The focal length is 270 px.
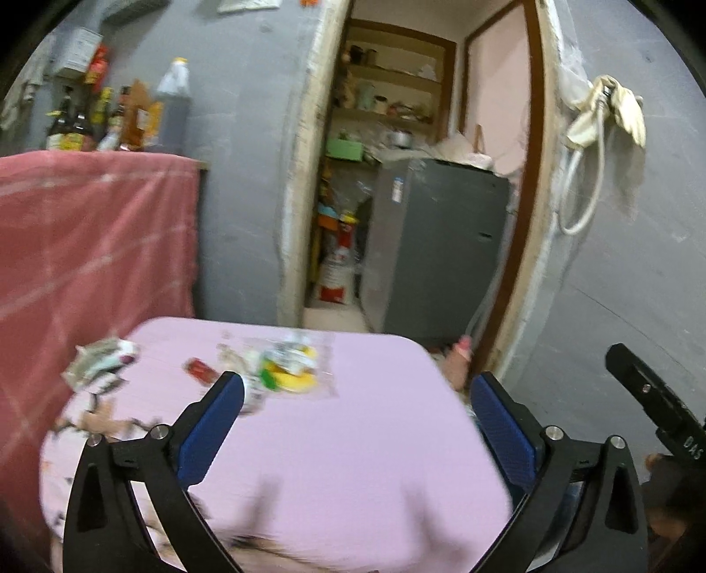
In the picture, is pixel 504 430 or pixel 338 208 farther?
pixel 338 208

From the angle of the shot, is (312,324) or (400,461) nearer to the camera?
(400,461)

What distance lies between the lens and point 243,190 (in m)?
0.554

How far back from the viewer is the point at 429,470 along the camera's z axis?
194 mm

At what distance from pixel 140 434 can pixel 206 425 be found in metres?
0.195

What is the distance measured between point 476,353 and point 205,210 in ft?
3.321

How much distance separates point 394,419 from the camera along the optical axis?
0.832 feet

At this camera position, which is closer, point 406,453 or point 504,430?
point 504,430

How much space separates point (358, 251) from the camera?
1605mm

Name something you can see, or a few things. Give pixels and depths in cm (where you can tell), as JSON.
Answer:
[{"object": "pink cloth", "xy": [353, 440], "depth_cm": 22.3}, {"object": "red checked cloth", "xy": [88, 246]}, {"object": "small red wrapper", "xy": [201, 369], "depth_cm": 26.6}, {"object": "grey fridge", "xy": [437, 246], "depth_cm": 103.9}, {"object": "white hose", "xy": [601, 163]}]

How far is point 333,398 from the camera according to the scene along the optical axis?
275 millimetres

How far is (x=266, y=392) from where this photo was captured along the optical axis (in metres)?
0.265

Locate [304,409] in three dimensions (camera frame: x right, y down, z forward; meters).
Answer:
(-0.050, 0.113, 0.254)

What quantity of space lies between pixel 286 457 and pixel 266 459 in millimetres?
17

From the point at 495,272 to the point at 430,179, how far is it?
0.523 m

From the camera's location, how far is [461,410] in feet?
0.888

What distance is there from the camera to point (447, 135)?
1.540 metres

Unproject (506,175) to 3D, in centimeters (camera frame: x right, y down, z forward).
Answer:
(71.1, -57.0, 103.0)
